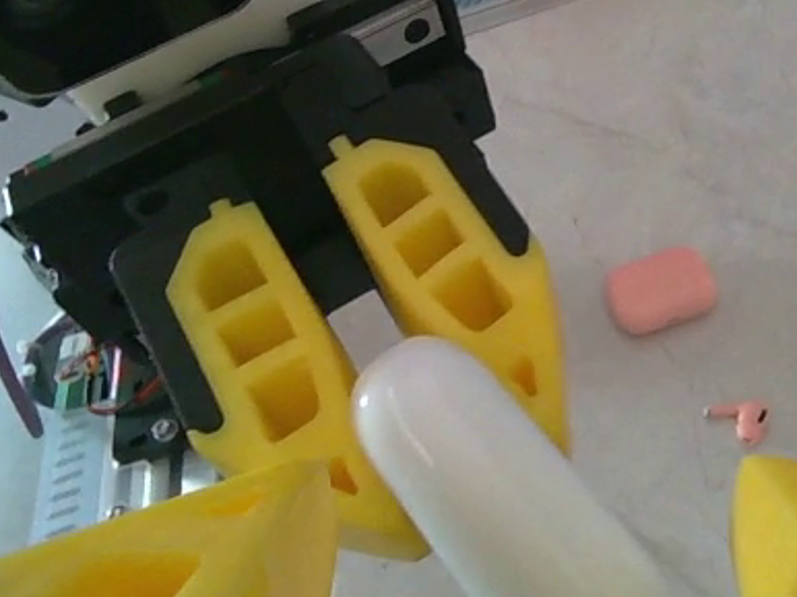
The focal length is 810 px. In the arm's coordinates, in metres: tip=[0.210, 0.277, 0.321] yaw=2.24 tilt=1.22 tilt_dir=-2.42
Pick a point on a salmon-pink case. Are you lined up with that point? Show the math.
Salmon-pink case: pixel (663, 292)
Going straight down, the gripper lands at: (551, 557)
Offset right in the image ≈ 0.035 m
Offset up in the image ≈ 0.235 m
Image right, in the arm's axes = (cos(yaw), sin(yaw)) = (cos(2.24), sin(2.24)) = (-0.620, 0.784)
Image up, in the arm's axes = (-sin(yaw), cos(yaw)) = (-0.784, -0.620)
Move = offset right · image right + offset up · image up = 0.035 · (-0.620, 0.784) + 0.235 · (-0.784, -0.620) = (-0.206, -0.118) m
Goal = tip + move = (0.210, 0.277) + (-0.206, -0.118) = (0.004, 0.159) m
Length of the move = √((-0.206)² + (-0.118)²) = 0.237 m
Lined up (within 0.02 m)? 0.237 ≥ 0.02, so no
